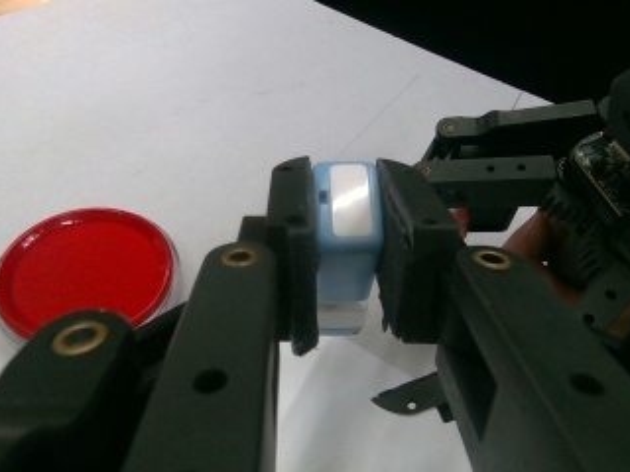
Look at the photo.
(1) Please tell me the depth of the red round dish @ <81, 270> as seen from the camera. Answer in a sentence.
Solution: In this image, the depth of the red round dish @ <81, 270> is roughly 19.6 cm.
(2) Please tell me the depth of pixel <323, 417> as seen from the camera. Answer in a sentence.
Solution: In this image, the depth of pixel <323, 417> is roughly 18.8 cm.
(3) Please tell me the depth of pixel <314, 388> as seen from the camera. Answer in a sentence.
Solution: In this image, the depth of pixel <314, 388> is roughly 19.5 cm.
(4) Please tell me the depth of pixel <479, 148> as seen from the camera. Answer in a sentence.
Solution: In this image, the depth of pixel <479, 148> is roughly 16.0 cm.
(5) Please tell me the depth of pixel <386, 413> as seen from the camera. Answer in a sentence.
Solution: In this image, the depth of pixel <386, 413> is roughly 19.4 cm.
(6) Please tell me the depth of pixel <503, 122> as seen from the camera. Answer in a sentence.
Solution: In this image, the depth of pixel <503, 122> is roughly 15.5 cm.
